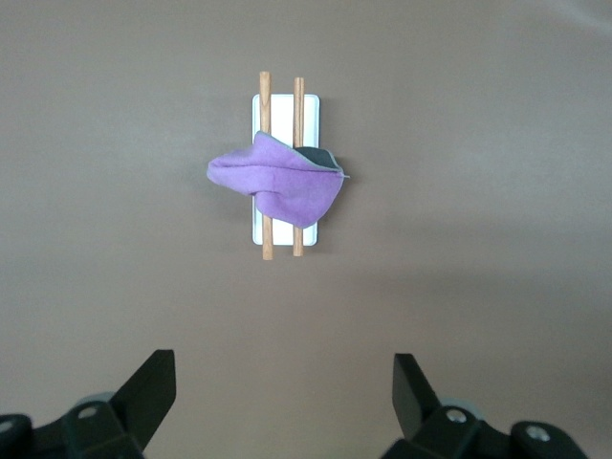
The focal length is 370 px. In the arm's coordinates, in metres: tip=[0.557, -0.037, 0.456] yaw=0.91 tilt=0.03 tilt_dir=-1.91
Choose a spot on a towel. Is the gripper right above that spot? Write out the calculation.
Towel: pixel (294, 184)
Where the gripper would land: (310, 244)
Error right in the picture ≈ -0.018 m
Error up in the picture ≈ 0.095 m
Picture right, in the arm's axes = (cos(yaw), sin(yaw)) = (cos(0.91), sin(0.91)) = (0.614, 0.790)
Picture up, in the arm's axes = (-sin(yaw), cos(yaw)) = (-0.790, 0.614)
Move = error right × picture right + error up × picture up = -0.018 × (0.614, 0.790) + 0.095 × (-0.790, 0.614) = (-0.086, 0.044) m
Target = tip + move = (0.557, -0.037) + (-0.086, 0.044) = (0.471, 0.007) m
Length of the move = √((-0.086)² + 0.044²) = 0.097 m
Lined up (within 0.02 m)? 0.097 ≥ 0.02, so no
